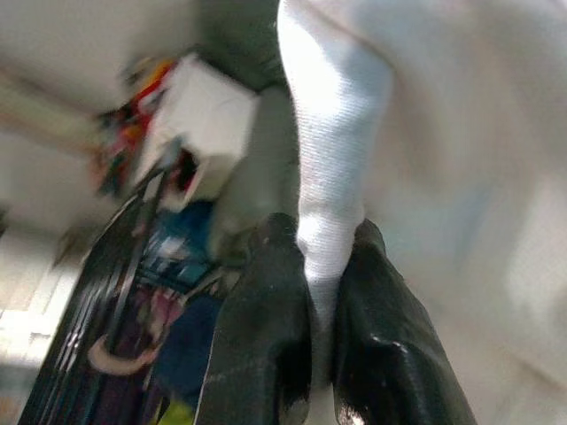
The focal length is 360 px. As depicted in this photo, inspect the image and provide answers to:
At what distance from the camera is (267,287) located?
0.204 ft

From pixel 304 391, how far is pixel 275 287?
0.02 m

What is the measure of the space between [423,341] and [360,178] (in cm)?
2.9

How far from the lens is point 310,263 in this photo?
66 millimetres

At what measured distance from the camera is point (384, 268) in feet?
0.21

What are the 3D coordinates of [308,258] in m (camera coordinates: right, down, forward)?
(0.005, 0.008, 0.066)

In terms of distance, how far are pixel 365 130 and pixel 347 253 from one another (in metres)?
0.02

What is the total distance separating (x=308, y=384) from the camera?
0.06 m

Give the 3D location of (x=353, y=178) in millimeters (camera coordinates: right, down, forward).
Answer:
(12, -6, 61)

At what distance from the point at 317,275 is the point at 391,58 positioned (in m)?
0.04

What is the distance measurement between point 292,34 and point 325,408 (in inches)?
2.78

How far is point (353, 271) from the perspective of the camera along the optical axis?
65 mm

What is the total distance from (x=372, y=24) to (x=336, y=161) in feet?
0.08

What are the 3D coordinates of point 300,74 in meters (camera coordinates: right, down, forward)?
(0.003, -0.024, 0.061)

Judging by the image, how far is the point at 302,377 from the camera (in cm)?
6.0

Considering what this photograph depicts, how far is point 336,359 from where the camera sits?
0.218 feet

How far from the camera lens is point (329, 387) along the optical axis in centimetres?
7.0

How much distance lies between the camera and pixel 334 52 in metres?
0.06
